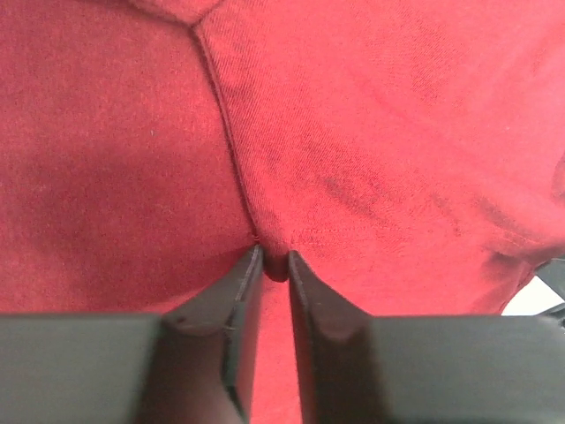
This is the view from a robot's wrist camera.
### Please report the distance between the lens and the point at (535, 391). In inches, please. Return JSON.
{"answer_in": 1}

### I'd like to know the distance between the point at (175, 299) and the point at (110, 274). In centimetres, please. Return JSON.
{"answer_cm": 3}

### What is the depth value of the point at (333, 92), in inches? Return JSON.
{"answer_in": 5}

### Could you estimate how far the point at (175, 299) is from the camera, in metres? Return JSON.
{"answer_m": 0.15}

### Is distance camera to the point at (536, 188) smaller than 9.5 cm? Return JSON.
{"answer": false}

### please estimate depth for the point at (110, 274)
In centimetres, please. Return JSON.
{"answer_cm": 13}

